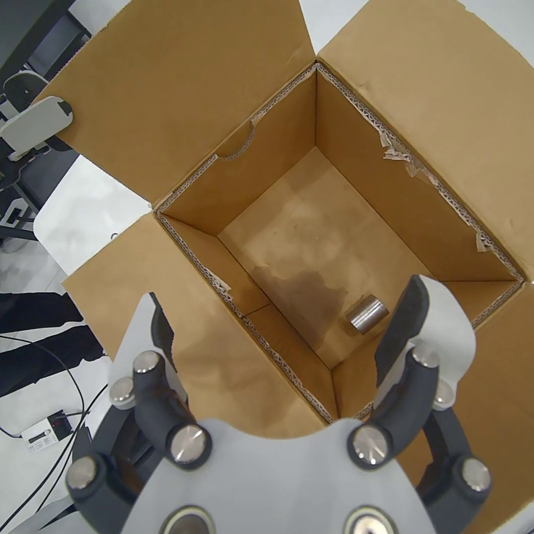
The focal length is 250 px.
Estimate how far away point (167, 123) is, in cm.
21.1
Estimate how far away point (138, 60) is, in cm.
16.7
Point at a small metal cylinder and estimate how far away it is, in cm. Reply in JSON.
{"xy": [369, 312], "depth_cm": 35.1}
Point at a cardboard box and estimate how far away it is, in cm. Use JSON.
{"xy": [299, 186], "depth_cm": 40.0}
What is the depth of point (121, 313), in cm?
24.6
